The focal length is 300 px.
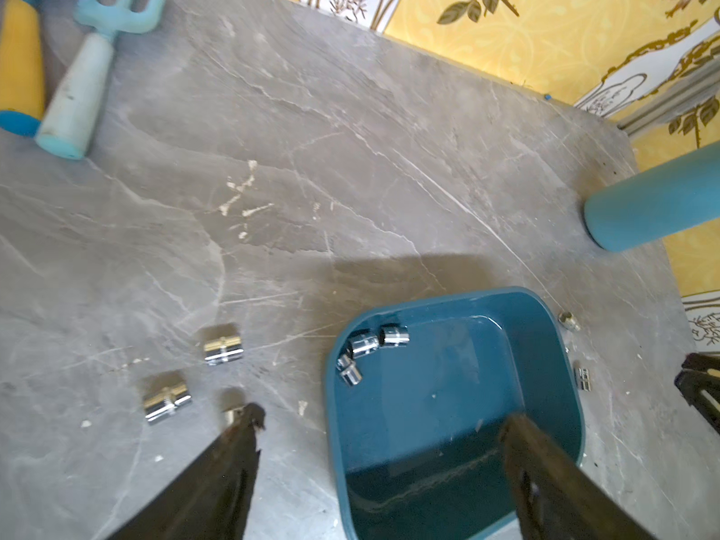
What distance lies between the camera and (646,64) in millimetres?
502

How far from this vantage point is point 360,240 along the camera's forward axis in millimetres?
314

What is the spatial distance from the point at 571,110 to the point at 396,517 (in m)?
0.68

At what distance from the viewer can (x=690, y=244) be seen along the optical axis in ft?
1.69

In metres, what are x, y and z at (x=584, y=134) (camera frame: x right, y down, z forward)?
(0.429, -0.242, 0.544)

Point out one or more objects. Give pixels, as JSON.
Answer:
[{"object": "storage box", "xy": [331, 421]}]

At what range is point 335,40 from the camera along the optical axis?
371mm

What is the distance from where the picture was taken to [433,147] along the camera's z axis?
1.264ft

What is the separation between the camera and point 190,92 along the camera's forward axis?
0.946 ft

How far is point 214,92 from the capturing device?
29.7cm

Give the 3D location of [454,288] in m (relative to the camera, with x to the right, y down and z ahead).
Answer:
(0.109, 0.020, 0.341)

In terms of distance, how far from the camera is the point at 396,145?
363 mm

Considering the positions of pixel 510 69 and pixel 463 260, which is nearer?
pixel 463 260

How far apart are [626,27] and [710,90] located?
0.26 metres

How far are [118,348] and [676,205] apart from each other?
24.02 inches

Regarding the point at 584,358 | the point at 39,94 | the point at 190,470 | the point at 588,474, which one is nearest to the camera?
the point at 190,470

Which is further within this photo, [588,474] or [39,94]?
[588,474]

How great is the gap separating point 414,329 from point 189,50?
1.113 ft
